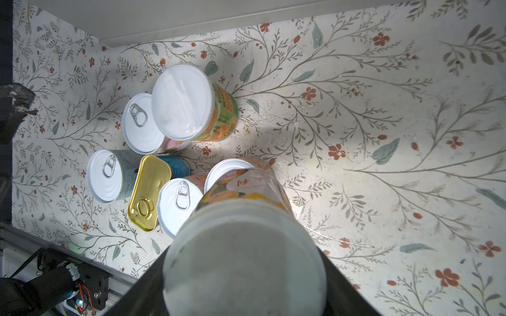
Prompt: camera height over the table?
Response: 24.2 centimetres

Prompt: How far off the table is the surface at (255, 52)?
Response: 0.0 centimetres

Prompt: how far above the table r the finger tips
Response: 15.4 centimetres

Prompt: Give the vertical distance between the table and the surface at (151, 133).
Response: 5.9 centimetres

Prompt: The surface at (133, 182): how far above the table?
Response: 4.4 centimetres

